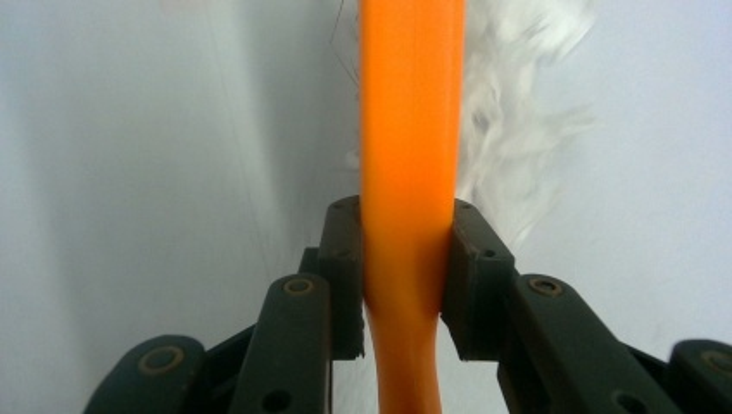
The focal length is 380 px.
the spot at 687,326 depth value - 7 in
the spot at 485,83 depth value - 7 in
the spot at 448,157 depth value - 3 in
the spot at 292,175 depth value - 6 in
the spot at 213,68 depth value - 6 in
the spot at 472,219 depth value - 4 in
